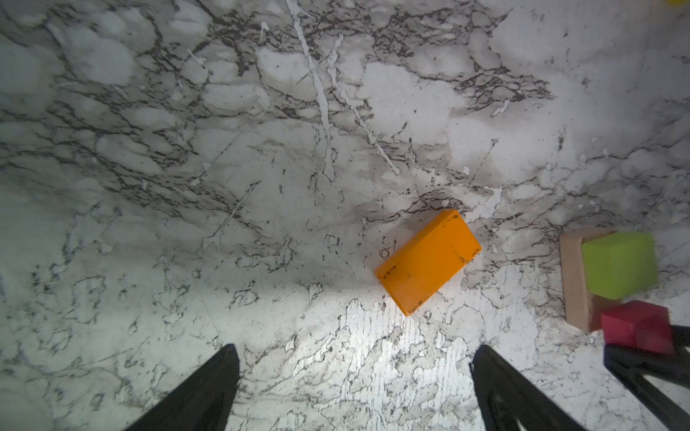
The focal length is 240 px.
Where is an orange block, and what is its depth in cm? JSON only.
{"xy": [439, 250], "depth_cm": 13.7}
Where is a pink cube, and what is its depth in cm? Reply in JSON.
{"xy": [636, 325], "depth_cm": 13.1}
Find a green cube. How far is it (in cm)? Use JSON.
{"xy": [619, 258], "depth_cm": 13.5}
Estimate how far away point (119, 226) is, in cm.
12.5
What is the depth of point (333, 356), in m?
0.145
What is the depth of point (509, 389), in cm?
7.2
